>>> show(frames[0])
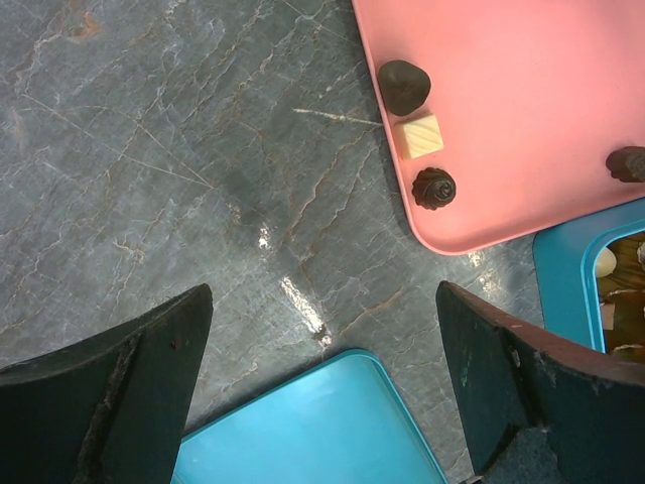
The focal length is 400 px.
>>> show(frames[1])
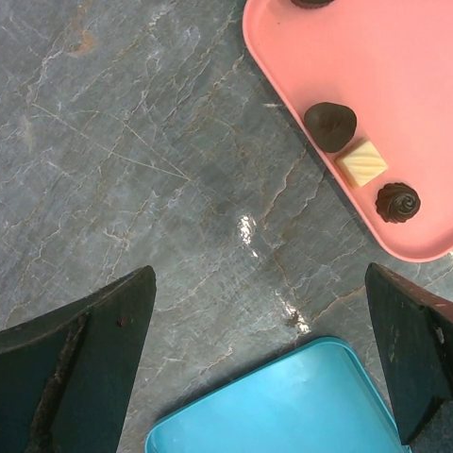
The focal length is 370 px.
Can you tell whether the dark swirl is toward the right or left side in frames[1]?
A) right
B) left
A
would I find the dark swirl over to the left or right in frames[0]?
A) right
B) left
A
